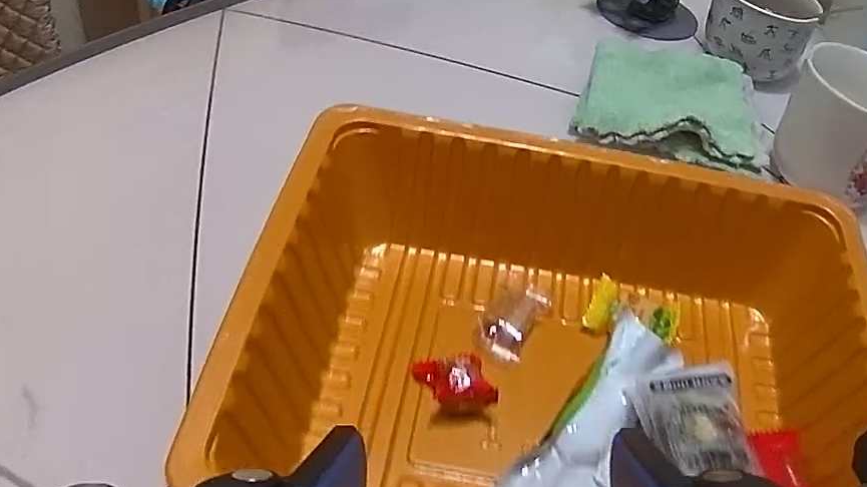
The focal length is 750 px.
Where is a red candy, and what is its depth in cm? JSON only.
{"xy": [456, 381], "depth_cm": 30.9}
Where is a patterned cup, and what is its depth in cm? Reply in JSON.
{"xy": [762, 13], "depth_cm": 49.2}
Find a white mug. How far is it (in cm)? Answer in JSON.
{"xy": [852, 128], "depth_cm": 40.0}
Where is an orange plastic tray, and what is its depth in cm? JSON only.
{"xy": [351, 188], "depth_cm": 35.6}
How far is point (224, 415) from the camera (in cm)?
23.9
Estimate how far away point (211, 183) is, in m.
0.40
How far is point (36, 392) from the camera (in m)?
0.30
